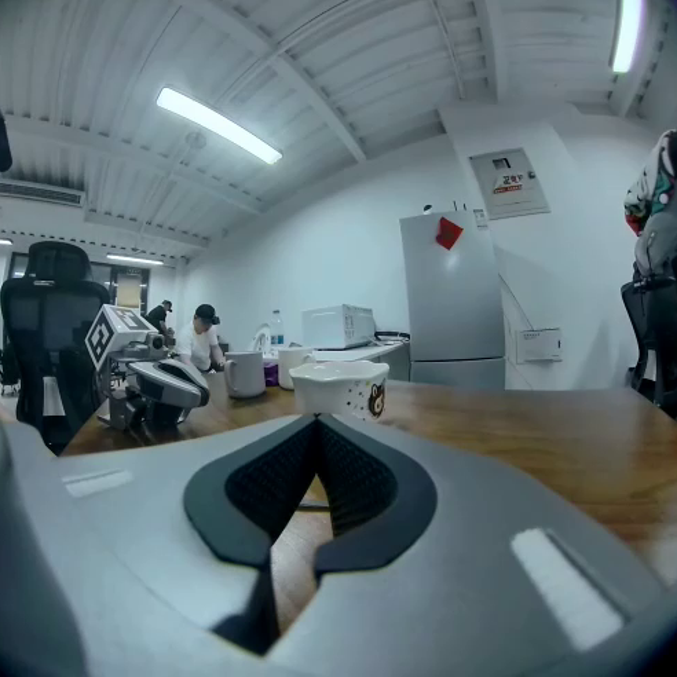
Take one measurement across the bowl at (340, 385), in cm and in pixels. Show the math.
Actual size ≈ 8.0 cm
Edge pixels: (295, 390), (384, 390)
Size in the image = 384 - 295 = 89 px
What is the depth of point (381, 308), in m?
1.744
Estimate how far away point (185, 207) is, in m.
2.742
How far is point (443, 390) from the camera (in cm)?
34.8
